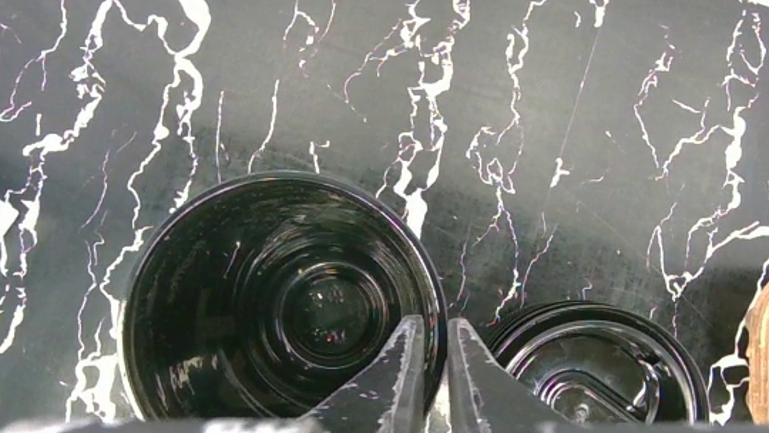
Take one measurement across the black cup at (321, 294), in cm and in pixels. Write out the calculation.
Physical size ≈ 8.7 cm
Opposite edges: (128, 296), (441, 293)
Size in pixels = √((441 − 128)² + (296 − 293)²) = 313 px
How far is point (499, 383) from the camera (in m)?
0.097
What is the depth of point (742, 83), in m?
0.316
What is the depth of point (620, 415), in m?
0.226
